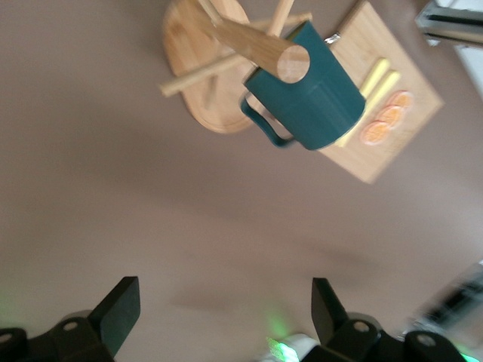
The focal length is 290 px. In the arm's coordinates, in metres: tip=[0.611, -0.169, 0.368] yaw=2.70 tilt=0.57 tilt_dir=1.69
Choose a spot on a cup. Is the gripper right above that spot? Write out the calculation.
Cup: pixel (319, 107)
Spot straight below the gripper: (159, 105)
Gap right in the picture ≈ 0.119 m
Gap up in the picture ≈ 0.061 m
Picture right, in the arm's axes = (cos(yaw), sin(yaw)) = (cos(2.70), sin(2.70)) = (-0.904, 0.427)
Picture up, in the arm's axes = (-sin(yaw), cos(yaw)) = (-0.427, -0.904)
Move = gap right * picture right + gap up * picture up = 0.119 * (-0.904, 0.427) + 0.061 * (-0.427, -0.904) = (-0.134, -0.004) m
Goal = tip + move = (0.611, -0.169) + (-0.134, -0.004) = (0.477, -0.173) m
Length of the move = sqrt((-0.134)^2 + (-0.004)^2) = 0.134 m
Lined up (within 0.02 m)? 0.134 >= 0.02, so no
